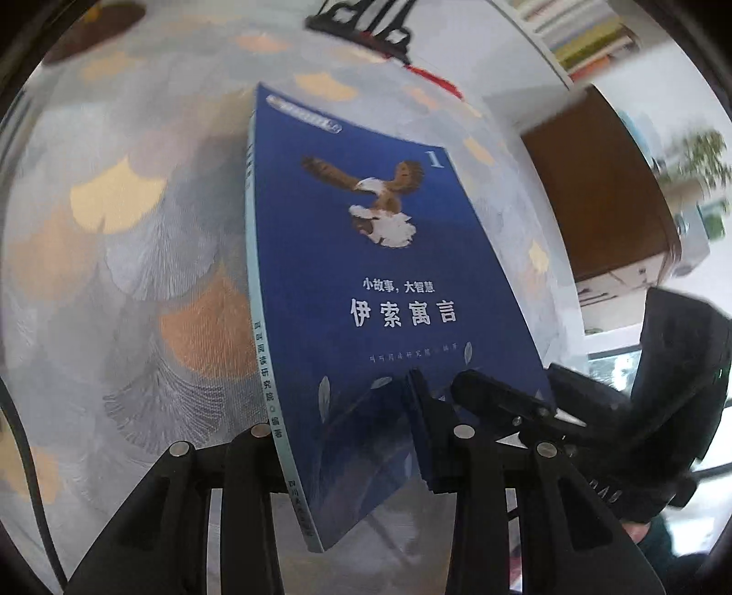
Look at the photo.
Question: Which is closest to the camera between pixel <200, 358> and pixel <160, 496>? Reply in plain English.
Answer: Between pixel <200, 358> and pixel <160, 496>, the one that comes first in depth is pixel <160, 496>.

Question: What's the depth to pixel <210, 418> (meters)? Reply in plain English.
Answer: The z-distance from the camera to pixel <210, 418> is 0.107 m.

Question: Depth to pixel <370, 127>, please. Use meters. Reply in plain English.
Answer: Pixel <370, 127> is at a depth of 0.205 m.

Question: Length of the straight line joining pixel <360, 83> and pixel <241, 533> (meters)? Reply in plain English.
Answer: Pixel <241, 533> lies at a distance from pixel <360, 83> of about 0.330 m.

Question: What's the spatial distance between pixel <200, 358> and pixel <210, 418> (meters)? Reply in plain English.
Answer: The 3D distance between pixel <200, 358> and pixel <210, 418> comes to 0.028 m.

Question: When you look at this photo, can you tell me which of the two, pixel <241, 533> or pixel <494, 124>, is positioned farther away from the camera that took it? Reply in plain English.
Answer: Of pixel <241, 533> and pixel <494, 124>, the one with the larger depth is pixel <494, 124>.

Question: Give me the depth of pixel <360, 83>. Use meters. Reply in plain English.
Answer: The distance from the camera to pixel <360, 83> is 0.222 m.

